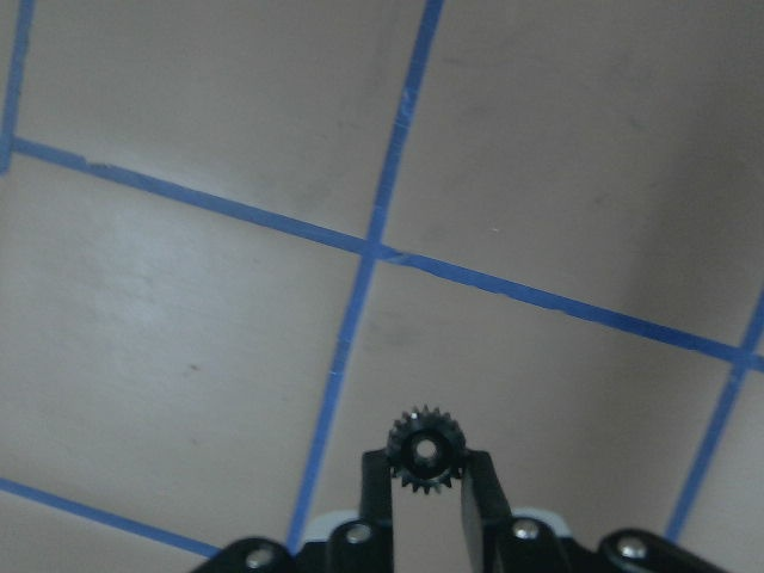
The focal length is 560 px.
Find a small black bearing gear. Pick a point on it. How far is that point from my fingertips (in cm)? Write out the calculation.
Where the fingertips would meet: pixel (425, 486), depth ≈ 16.0 cm
Small black bearing gear: pixel (425, 450), depth ≈ 15.2 cm
Ahead = object depth - fingertip depth = 15.2 - 16.0 = -0.8 cm
Right of the fingertips ≈ -0.1 cm
Down from the fingertips ≈ -1.3 cm
Straight-line distance = sqrt(ahead^2 + right^2 + down^2) = sqrt((-0.8)^2 + (-0.1)^2 + (-1.3)^2) = 1.5 cm
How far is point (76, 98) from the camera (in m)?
0.348
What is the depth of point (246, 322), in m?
0.363
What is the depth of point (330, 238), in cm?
34.9
